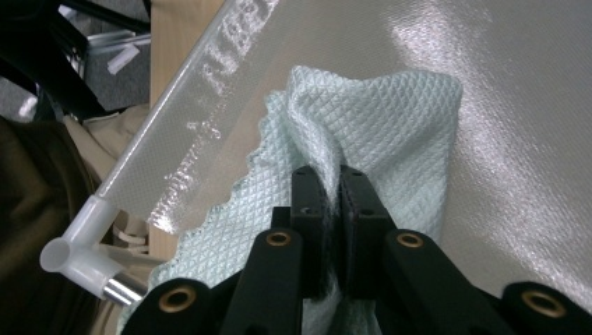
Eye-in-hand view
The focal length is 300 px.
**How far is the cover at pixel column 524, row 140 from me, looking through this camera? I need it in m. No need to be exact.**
That's 0.30 m.

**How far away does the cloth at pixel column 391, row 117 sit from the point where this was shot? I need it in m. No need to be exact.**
Close to 0.15 m.

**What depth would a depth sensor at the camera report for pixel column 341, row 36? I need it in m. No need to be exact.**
Estimated at 0.37 m.

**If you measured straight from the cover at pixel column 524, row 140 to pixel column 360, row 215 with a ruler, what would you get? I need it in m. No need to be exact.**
Straight line: 0.31 m.

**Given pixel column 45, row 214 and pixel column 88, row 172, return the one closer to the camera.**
Closer: pixel column 45, row 214

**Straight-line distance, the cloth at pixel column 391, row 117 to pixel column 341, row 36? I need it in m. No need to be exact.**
Somewhere around 0.26 m.

